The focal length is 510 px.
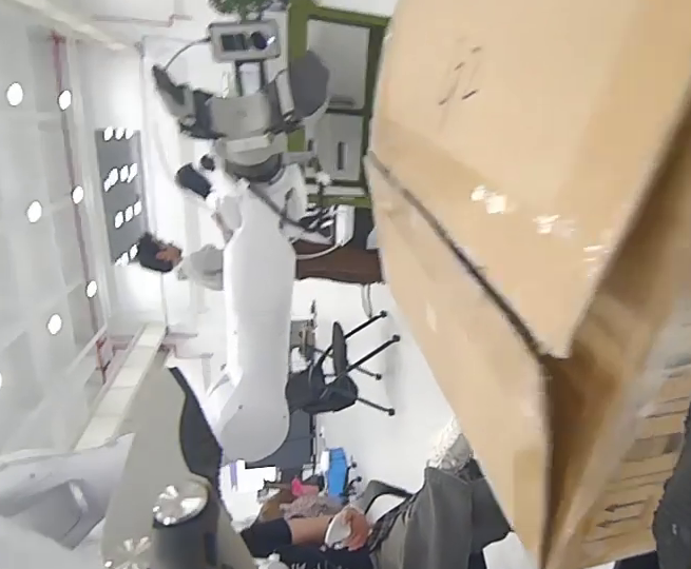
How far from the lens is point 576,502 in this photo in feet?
0.564

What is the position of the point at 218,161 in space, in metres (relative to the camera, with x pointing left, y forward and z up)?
(0.126, 0.558, 0.120)

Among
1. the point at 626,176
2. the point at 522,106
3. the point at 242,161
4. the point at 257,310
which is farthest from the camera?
the point at 257,310

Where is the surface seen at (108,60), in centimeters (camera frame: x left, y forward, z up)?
(282.6, 694.4, 266.1)

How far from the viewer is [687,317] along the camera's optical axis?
13.5 cm

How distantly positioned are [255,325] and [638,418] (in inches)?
22.18

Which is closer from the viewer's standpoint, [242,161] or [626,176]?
[626,176]

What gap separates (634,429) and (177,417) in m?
0.142

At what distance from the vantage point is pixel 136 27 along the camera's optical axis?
6798mm

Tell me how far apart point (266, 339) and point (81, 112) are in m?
7.340

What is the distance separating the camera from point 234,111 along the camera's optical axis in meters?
0.515

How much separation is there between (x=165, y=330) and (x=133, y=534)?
7.042m

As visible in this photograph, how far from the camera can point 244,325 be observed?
675 mm

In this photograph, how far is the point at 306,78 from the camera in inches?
19.15

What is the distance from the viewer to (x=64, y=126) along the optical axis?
7.069 meters

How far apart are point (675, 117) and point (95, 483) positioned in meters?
0.742

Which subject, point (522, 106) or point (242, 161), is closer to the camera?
point (522, 106)

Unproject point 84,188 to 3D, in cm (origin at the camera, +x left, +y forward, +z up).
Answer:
(316.2, 700.6, 114.0)

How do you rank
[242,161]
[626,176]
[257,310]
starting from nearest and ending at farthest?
[626,176] < [242,161] < [257,310]

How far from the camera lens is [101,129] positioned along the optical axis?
701.1 cm

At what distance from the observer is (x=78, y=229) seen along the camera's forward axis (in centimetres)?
703.4

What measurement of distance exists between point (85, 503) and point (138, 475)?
68.5 centimetres

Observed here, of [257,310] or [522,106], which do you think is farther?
[257,310]
